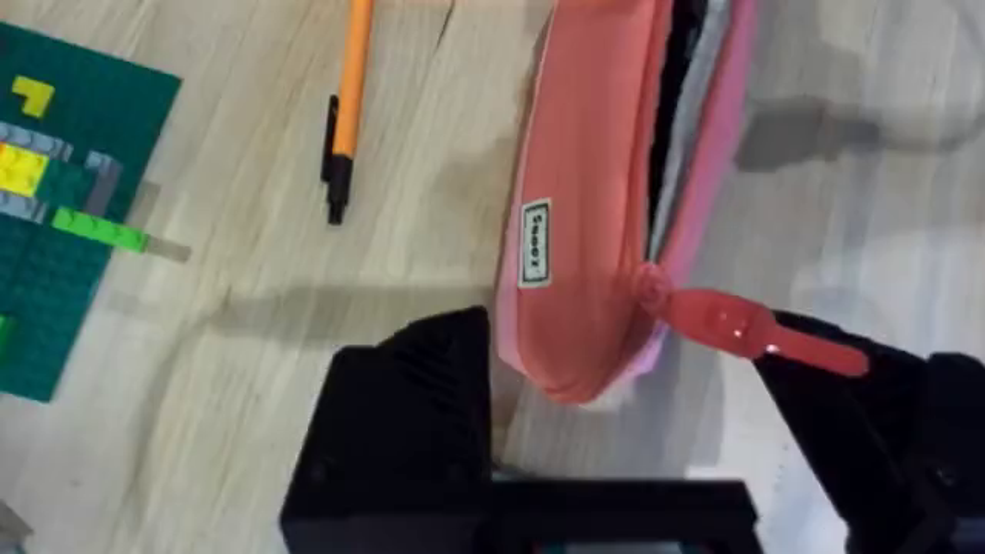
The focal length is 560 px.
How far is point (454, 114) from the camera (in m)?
0.287
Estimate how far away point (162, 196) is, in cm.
26.5
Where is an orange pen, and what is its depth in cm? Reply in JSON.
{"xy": [347, 106], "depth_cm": 27.2}
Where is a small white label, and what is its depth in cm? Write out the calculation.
Location: (534, 266)
Endpoints: (534, 202), (534, 287)
Span in pixels = 287 − 202 = 85 px
Actual span ≈ 3.4 cm
Depth = focal length × actual span ÷ span in pixels = 560 × 3.4 ÷ 85 = 22.4 cm
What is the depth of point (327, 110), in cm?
27.9
